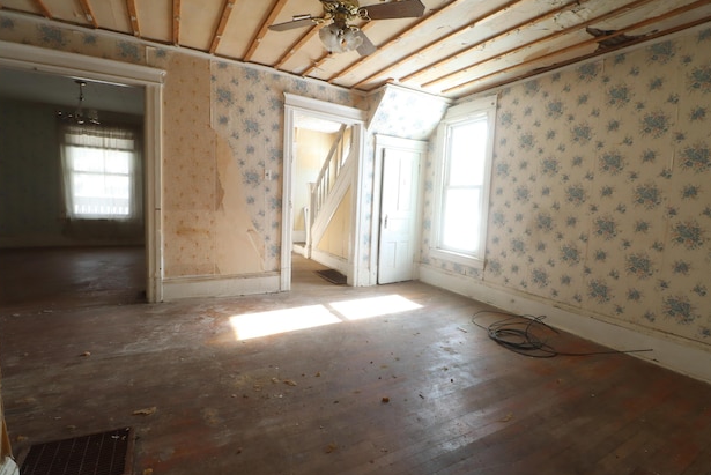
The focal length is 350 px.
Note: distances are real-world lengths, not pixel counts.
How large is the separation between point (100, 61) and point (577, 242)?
5328 mm

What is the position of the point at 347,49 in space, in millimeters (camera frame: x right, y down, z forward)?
(-61, -1407, 2576)

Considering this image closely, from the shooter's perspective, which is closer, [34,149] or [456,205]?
[456,205]

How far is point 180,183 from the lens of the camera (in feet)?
13.4

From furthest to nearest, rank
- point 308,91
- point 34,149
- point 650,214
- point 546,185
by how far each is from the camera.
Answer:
point 34,149 → point 308,91 → point 546,185 → point 650,214

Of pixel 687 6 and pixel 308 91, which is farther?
pixel 308 91

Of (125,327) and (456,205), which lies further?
(456,205)

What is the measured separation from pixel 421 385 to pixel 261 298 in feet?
8.41

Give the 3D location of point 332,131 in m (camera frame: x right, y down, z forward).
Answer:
(-0.60, -2.76, 8.94)

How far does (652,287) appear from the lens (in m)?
3.08

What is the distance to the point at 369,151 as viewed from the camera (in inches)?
203

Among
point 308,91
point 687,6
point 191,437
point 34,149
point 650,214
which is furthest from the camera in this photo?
point 34,149

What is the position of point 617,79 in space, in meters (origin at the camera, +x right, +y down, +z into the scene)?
(2.53, -1.53, 3.32)

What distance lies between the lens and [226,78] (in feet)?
13.7

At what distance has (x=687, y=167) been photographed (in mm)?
2888

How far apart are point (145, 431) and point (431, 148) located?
196 inches

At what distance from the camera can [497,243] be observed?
4.46 m

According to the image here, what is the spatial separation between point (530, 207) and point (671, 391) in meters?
2.15

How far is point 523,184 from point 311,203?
459cm

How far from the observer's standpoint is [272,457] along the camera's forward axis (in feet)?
5.90

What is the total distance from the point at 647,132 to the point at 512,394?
104 inches

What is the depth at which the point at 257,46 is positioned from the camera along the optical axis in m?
3.71

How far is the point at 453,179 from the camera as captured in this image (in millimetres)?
5200
